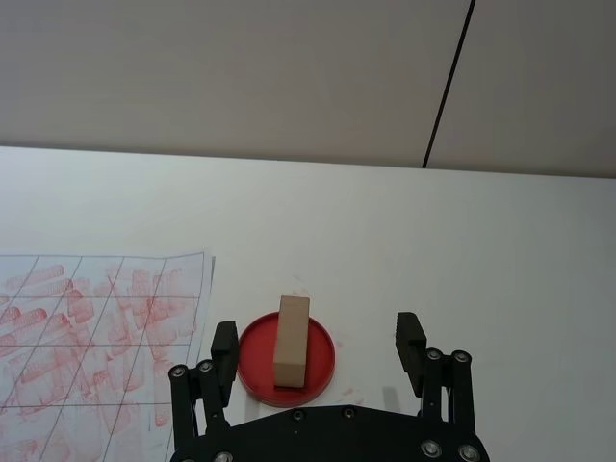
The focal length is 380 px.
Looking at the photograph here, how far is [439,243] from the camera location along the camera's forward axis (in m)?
0.335

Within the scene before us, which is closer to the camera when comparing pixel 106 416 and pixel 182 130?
pixel 106 416

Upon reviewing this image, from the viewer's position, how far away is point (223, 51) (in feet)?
1.094

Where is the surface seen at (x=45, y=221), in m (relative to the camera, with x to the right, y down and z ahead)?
(-0.225, -0.008, 0.323)

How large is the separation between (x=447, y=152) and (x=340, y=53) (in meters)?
0.156

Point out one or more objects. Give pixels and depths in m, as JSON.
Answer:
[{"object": "stamp", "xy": [291, 339], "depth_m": 0.222}]

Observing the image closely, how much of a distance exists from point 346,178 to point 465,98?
0.136 meters

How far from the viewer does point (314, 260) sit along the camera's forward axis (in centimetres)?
31.4

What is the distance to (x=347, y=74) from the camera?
0.347m

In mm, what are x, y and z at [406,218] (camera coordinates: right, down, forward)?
(93, -12, 355)

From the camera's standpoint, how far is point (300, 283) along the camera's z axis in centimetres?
29.7

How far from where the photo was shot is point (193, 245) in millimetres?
317

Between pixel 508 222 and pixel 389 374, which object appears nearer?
pixel 389 374

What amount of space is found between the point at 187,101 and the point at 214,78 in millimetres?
37

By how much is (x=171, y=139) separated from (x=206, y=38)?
4.40 inches

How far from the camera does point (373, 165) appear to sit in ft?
1.356

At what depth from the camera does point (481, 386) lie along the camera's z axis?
0.793 ft
